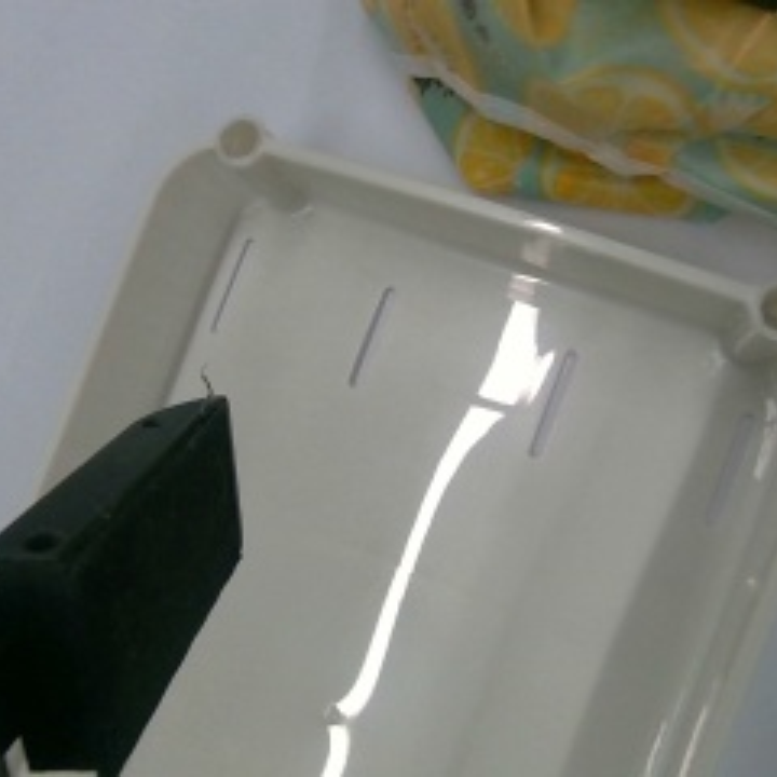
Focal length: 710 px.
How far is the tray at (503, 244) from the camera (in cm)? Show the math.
Real size ~ 20.5 cm
Edge pixels: (74, 413), (765, 623)
Apparent size = sqrt((765 - 74)**2 + (623 - 413)**2) = 722 px
Depth = focal length * real size / apparent size = 710 * 20.5 / 722 = 20.2 cm
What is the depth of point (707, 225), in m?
0.216
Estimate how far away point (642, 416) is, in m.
0.212
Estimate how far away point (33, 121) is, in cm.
27.2
